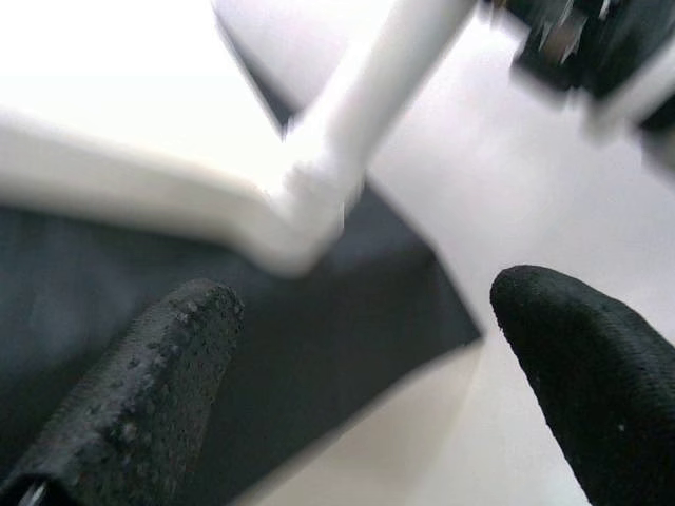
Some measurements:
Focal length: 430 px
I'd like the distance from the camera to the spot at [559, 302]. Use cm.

Approximately 8.0 cm

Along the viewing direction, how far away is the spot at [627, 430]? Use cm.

Approximately 6.2 cm

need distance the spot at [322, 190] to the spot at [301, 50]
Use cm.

Approximately 37.1 cm

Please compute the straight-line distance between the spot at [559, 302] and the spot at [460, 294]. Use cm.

Approximately 37.5 cm

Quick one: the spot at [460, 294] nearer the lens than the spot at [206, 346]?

Nope

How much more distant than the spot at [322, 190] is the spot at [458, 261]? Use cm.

Approximately 18.1 cm

